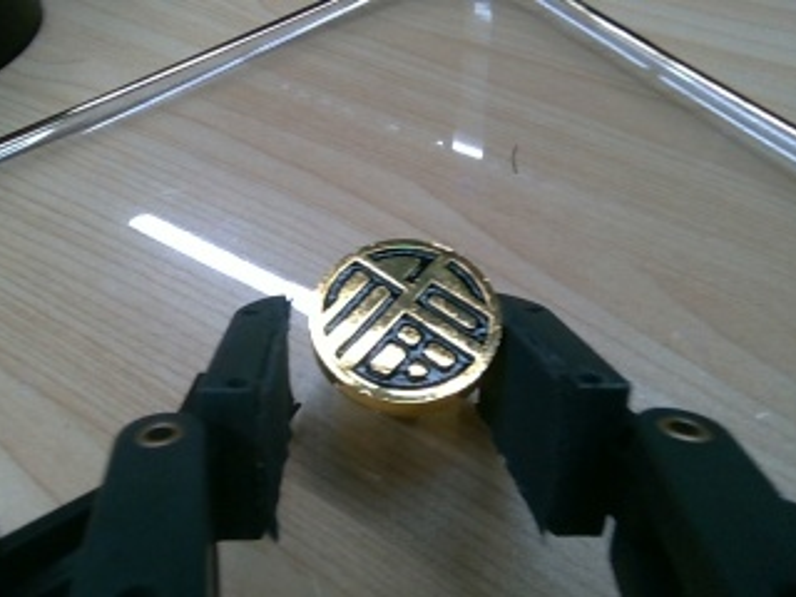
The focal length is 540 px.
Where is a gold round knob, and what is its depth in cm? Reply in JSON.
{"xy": [404, 319], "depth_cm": 8.9}
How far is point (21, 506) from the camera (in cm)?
10.6
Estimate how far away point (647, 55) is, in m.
0.17
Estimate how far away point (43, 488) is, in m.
0.11
